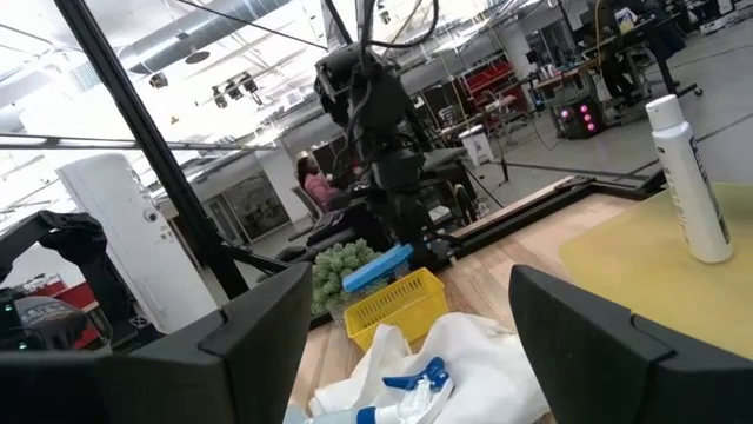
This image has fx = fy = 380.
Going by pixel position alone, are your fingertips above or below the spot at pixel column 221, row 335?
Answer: Above
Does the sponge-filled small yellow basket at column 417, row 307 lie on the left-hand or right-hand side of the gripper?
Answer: Right
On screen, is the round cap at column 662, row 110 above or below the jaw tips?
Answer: Above
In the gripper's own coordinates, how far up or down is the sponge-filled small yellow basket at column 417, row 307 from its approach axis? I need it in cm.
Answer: 25.2 centimeters down
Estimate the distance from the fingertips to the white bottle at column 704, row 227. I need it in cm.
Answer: 43.9 centimeters
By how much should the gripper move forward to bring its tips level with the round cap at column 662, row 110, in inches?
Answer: 12.0 inches
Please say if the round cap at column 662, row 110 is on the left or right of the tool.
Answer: Right
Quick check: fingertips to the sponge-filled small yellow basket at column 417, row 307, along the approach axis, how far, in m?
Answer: 0.356 meters
